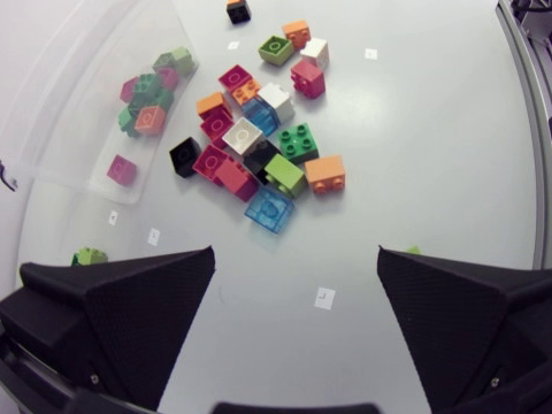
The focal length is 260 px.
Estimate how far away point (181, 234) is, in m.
0.26
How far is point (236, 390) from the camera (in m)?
0.20
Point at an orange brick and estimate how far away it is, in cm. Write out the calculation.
Location: (324, 168)
Endpoints: (308, 179), (344, 170)
Size in pixels = √((344 − 308)² + (179 − 170)²) = 37 px
True size ≈ 3.1 cm
Distance = focal length × true size / size in pixels = 260 × 3.1 / 37 = 21.8 cm
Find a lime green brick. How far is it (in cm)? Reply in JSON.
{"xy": [284, 174], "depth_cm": 22.5}
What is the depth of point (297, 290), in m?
0.22
